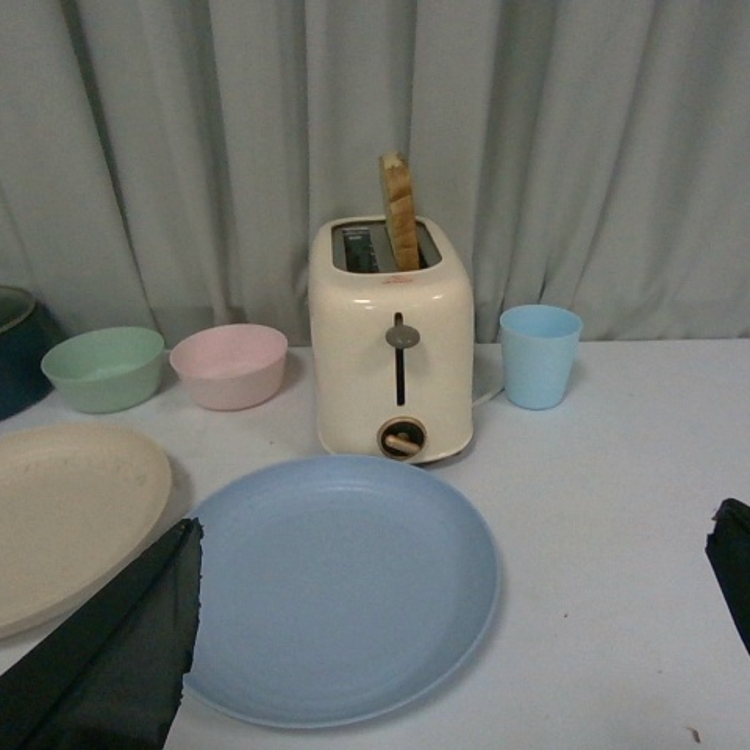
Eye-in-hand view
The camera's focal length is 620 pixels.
The sideways direction that takes the gripper toward the blue plate at column 350, row 585 is left.
In camera directions, the blue plate at column 350, row 585 must be moved to the toaster at column 391, row 328 by 1.1 inches right, 6.9 inches up and 1.4 inches forward.
